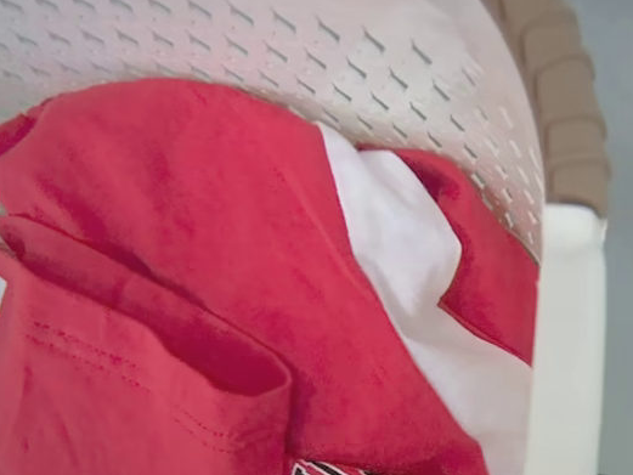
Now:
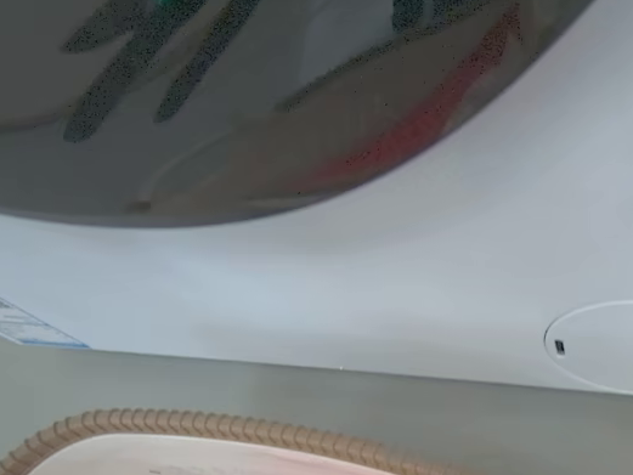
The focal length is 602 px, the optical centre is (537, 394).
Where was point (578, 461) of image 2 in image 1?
out of view
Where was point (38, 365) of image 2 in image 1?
out of view
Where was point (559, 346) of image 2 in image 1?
out of view
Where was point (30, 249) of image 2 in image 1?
out of view
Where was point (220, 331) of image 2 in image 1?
out of view
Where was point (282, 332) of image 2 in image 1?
out of view
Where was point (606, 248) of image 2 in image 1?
out of view
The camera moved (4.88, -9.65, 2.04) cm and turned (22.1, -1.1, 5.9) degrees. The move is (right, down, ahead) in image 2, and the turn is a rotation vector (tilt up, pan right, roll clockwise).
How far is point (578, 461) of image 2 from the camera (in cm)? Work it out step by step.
Match in image 1: out of view, so can't triangulate
Depth ≈ 41.2 cm
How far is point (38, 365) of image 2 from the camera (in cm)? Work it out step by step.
Match in image 1: out of view, so can't triangulate
Depth ≈ 54.9 cm
